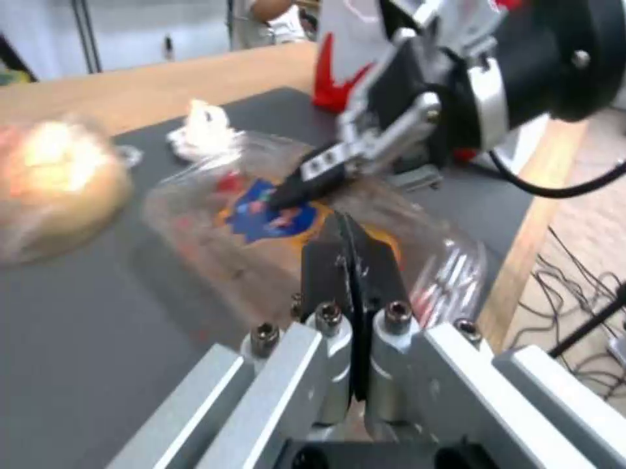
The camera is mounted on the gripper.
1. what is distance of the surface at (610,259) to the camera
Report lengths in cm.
155.0 centimetres
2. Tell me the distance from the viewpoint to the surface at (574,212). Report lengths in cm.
186.3 centimetres
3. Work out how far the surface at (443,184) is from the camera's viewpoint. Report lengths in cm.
33.7 centimetres
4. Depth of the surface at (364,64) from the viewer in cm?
38.6 centimetres
